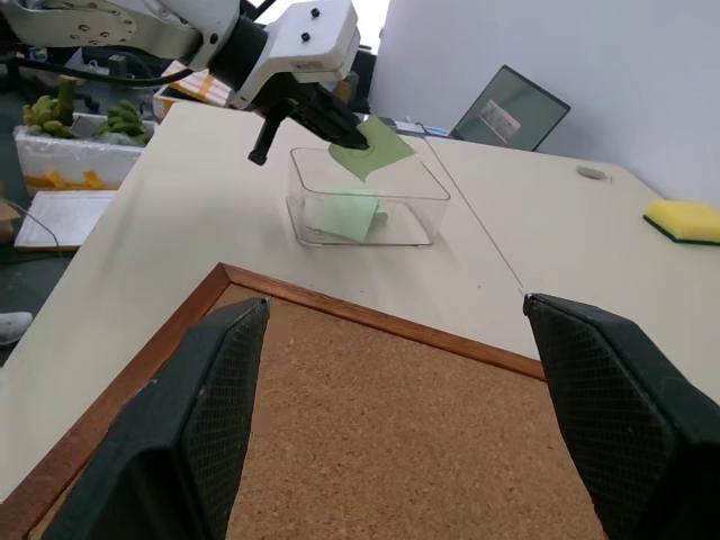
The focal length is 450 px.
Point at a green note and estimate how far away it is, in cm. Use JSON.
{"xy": [388, 149], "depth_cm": 38.8}
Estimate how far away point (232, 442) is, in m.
0.073
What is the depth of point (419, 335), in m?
0.323
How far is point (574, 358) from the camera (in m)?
0.081
